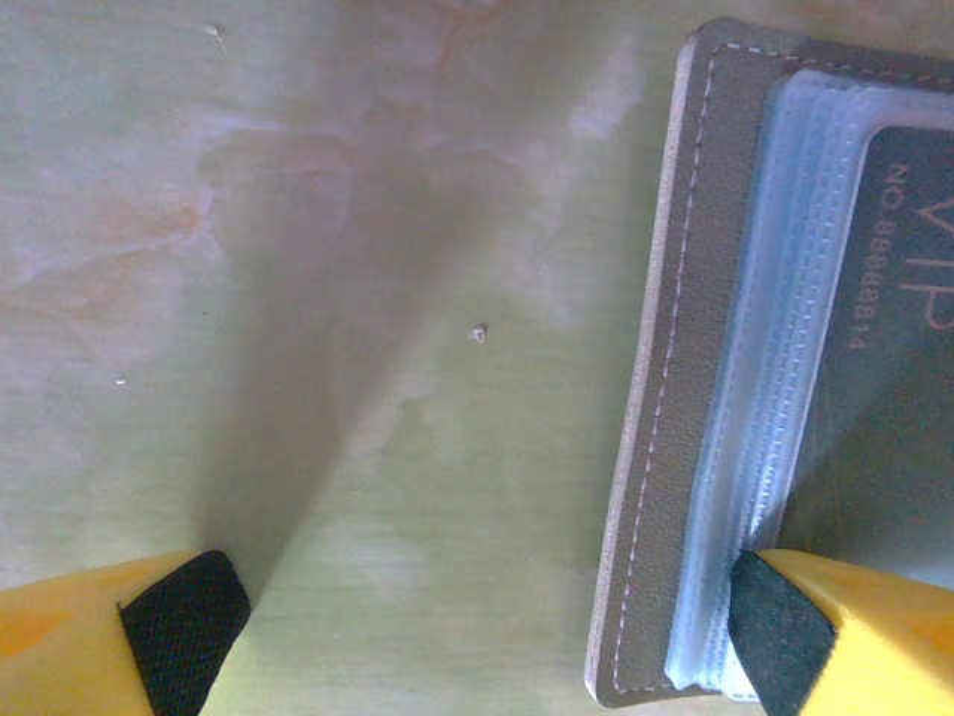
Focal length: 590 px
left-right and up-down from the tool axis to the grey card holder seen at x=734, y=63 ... 36 mm right, then 69 mm up
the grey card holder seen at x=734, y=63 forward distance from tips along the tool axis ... 27 mm
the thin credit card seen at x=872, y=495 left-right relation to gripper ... Right
